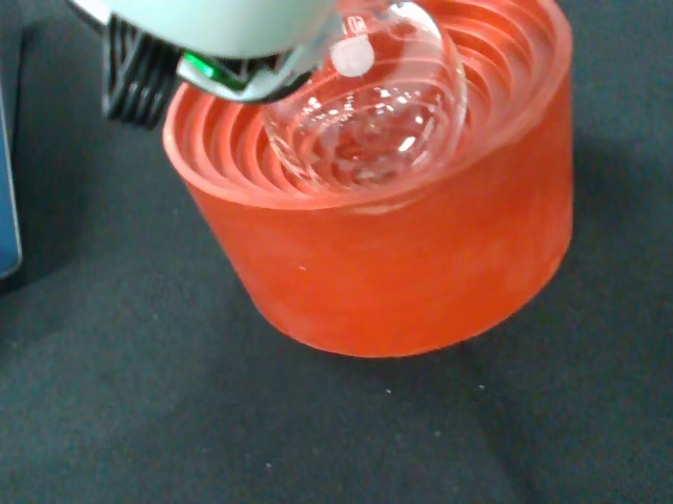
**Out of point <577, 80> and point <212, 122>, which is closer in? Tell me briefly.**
That would be point <212, 122>.

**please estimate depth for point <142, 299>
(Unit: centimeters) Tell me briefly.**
Around 18.9 centimeters.

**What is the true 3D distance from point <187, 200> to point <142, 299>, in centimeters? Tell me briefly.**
Around 4.4 centimeters, point to point.

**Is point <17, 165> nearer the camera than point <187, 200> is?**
No.

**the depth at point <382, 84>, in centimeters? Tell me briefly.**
I'd say 14.3 centimeters.

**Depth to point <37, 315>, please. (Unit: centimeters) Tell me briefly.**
About 19.7 centimeters from the camera.

